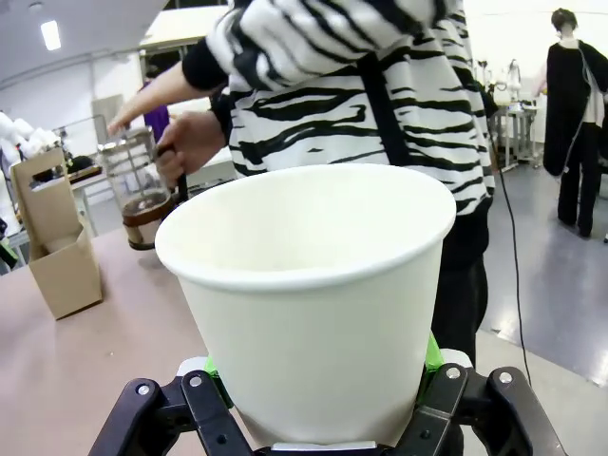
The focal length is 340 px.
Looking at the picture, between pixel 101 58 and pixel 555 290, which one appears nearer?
pixel 555 290

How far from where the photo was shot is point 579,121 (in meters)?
1.784

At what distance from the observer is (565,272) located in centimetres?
170.4

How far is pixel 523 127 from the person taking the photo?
12.622 ft

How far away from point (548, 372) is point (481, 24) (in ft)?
20.898

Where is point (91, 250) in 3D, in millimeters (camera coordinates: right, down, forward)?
(-324, 24, 458)

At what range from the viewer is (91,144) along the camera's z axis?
203.47 inches

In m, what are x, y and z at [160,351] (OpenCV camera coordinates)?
(-0.149, 0.121, 0.322)

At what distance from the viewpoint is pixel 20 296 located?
475mm

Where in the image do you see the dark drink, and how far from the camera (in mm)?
(145, 212), 490 mm

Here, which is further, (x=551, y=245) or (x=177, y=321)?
(x=551, y=245)

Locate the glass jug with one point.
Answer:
(143,190)

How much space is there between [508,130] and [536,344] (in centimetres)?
343.5

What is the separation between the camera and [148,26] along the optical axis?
407.0 centimetres

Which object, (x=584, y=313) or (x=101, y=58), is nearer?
(x=584, y=313)

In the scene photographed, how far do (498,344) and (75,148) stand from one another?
252.74 inches

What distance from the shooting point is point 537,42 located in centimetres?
428.4

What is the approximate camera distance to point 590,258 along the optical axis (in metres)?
1.749

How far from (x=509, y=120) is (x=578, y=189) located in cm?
213.9

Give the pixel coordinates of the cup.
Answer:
(313, 286)
